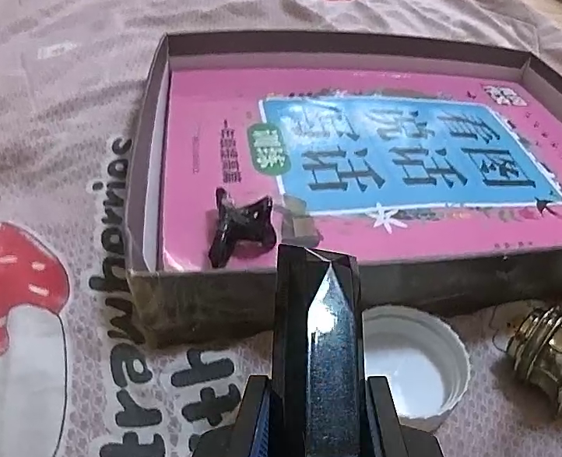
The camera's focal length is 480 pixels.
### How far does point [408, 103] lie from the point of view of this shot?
About 315 mm

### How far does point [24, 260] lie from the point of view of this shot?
About 192 mm

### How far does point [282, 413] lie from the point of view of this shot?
About 102 mm

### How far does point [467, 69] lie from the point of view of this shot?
About 361 mm

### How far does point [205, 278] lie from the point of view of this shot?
About 156 mm

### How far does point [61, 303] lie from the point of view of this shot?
About 177 mm

